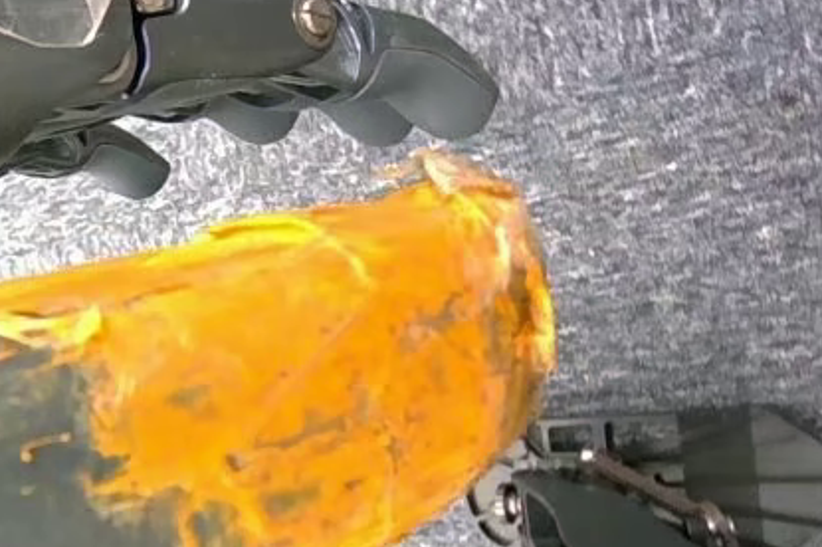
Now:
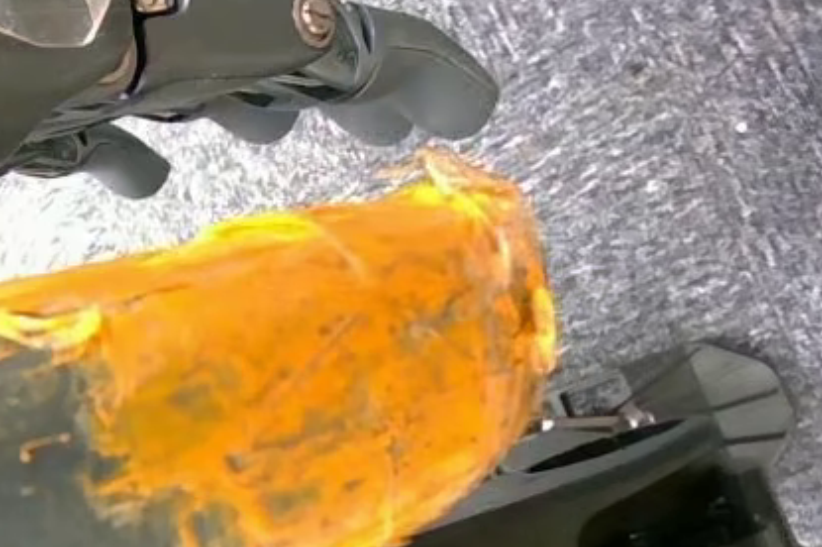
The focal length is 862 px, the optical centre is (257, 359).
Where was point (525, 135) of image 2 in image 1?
[642, 140]
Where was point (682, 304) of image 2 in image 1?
[758, 362]
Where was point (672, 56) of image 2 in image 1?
out of view
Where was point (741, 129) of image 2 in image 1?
out of view
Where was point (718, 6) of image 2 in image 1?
out of view
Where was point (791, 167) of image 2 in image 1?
out of view
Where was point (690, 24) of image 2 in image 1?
out of view
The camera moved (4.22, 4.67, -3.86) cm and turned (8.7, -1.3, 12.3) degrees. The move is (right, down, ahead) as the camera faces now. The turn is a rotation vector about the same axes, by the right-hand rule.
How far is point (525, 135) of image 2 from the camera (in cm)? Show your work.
In image 1: (642, 140)
Lens distortion: small
Corrected for the turn = (642, 140) rotated by (-8.7, 1.3, -12.3) degrees = (612, 196)
Shift in x = 612 − 525 = 87 px
Pixels from centre = 612 − 257 = 355 px
Depth = (focal length × move right − pixels from centre × move ahead) / shift = (862 × 4.22 − 355 × (-3.86)) / 87 = (3637.64 − (-1370.3)) / 87 = 5007.94 / 87 = 57.6 cm
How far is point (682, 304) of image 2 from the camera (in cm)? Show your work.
In image 1: (758, 362)
Lens distortion: small
Corrected for the turn = (758, 362) rotated by (-8.7, 1.3, -12.3) degrees = (789, 382)
Shift in x = 789 − 682 = 107 px
Pixels from centre = 789 − 257 = 532 px
Depth = (focal length × move right − pixels from centre × move ahead) / shift = (862 × 4.22 − 532 × (-3.86)) / 107 = (3637.64 − (-2053.52)) / 107 = 5691.16 / 107 = 53.2 cm
